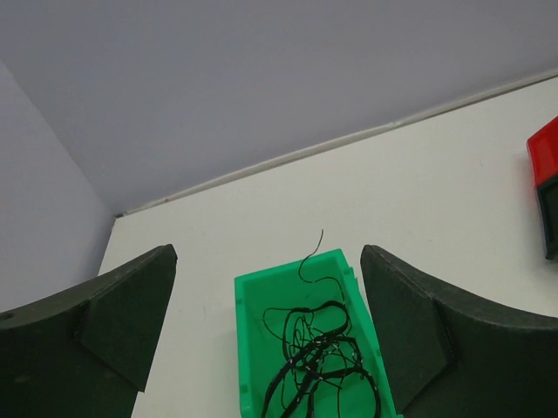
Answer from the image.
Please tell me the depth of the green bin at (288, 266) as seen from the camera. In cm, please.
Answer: 35.7 centimetres
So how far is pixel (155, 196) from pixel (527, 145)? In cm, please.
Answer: 67.3 centimetres
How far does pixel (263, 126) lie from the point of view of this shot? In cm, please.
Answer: 68.2 centimetres
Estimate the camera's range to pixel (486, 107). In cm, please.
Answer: 65.2 centimetres
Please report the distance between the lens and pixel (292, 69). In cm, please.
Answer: 62.4 centimetres
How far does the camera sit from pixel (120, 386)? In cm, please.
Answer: 10.0 centimetres
